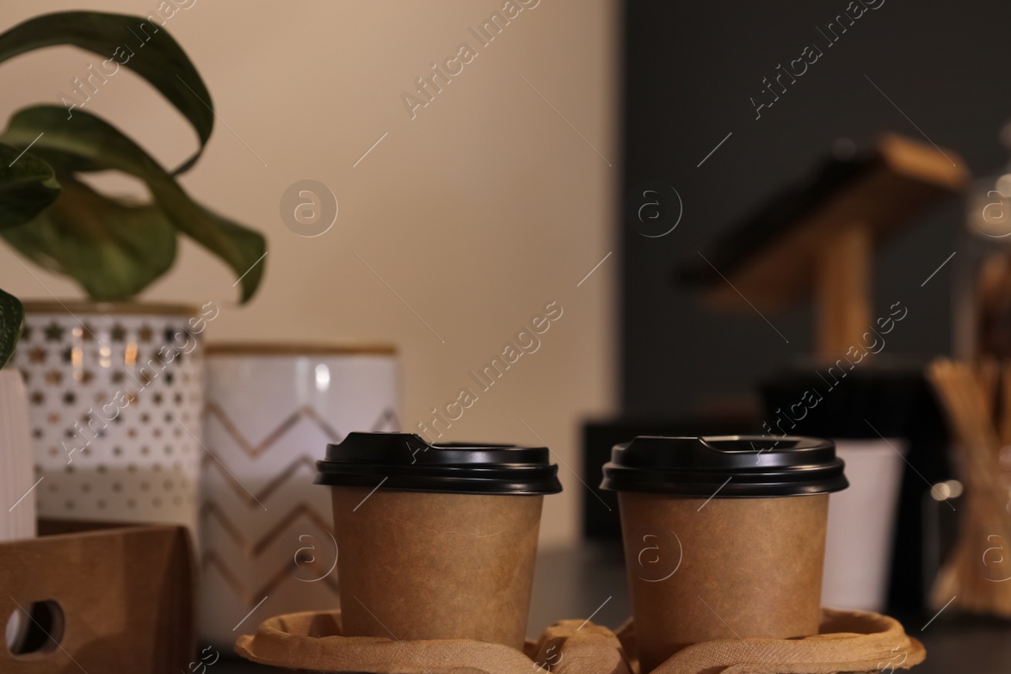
Of the wooden stirrer bundle seen at (999, 482) and the takeaway coffee cup seen at (436, 534), the more distant from the viewpoint is the wooden stirrer bundle.
From the wooden stirrer bundle seen at (999, 482) to the gold chevron pattern container seen at (279, 473) it is 14.9 in.
In this image, the depth of the gold chevron pattern container seen at (279, 473) is roughly 31.8 in.
Between the black plastic lid seen at (436, 466) and the takeaway coffee cup seen at (436, 534), the distance is 0.9 in.
Depth comparison of the black plastic lid seen at (436, 466) and pixel (414, 250): the farther is pixel (414, 250).
